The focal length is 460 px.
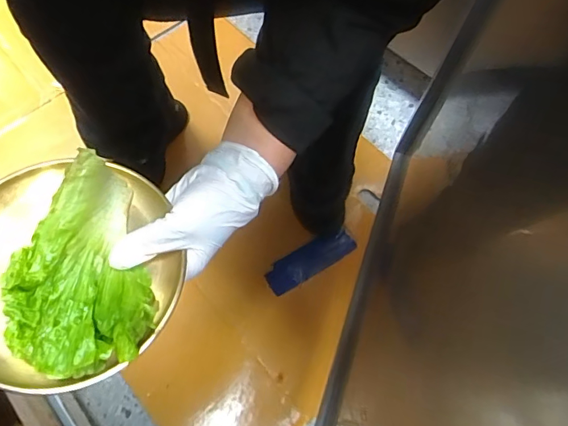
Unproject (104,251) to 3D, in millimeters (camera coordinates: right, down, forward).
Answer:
(-135, 28, 344)

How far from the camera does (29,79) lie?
0.981 m

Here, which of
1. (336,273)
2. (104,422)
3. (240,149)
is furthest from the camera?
(336,273)

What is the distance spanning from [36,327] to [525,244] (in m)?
0.593

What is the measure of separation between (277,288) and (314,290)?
2.50 inches

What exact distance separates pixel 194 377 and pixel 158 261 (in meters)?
0.454

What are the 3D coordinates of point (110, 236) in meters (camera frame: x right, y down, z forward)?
(-0.133, 0.018, 0.348)

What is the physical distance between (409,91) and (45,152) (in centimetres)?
78.2

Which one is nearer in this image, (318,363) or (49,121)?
(318,363)

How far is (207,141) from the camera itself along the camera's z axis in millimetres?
996

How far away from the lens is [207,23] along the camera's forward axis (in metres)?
0.456

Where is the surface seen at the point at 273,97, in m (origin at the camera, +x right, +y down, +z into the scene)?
(-0.008, -0.091, 0.352)

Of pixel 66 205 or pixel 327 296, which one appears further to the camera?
pixel 327 296

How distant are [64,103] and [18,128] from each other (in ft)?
0.400

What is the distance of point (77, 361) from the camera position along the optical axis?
0.942 feet

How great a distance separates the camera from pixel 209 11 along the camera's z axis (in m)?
0.445

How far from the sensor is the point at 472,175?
2.616 feet

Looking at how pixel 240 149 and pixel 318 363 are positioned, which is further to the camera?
pixel 318 363

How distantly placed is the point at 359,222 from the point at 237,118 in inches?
22.20

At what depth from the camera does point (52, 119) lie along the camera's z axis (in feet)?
2.961

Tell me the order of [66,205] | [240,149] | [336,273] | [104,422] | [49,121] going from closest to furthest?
1. [66,205]
2. [240,149]
3. [104,422]
4. [336,273]
5. [49,121]

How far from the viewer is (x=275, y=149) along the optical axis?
0.364 metres

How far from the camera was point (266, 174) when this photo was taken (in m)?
0.367
